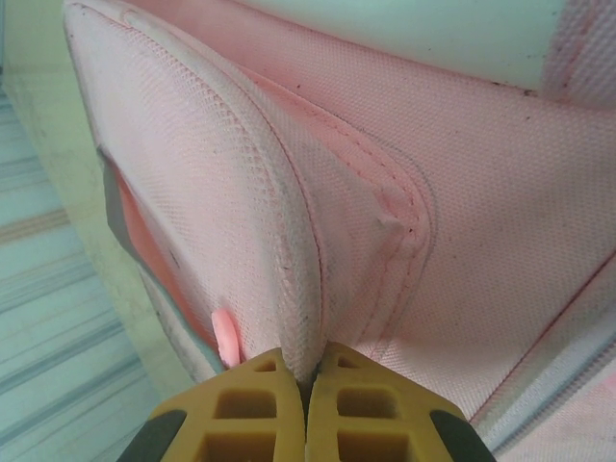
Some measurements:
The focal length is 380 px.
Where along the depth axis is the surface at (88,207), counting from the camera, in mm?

Around 526 millimetres.

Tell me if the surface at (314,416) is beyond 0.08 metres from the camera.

No.

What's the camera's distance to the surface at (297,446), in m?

Around 0.055 metres.

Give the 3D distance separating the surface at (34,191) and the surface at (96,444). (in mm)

Around 424 millimetres.

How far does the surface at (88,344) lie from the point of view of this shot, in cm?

Around 61.6 centimetres.

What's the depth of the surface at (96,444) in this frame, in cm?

Around 59.8 centimetres.

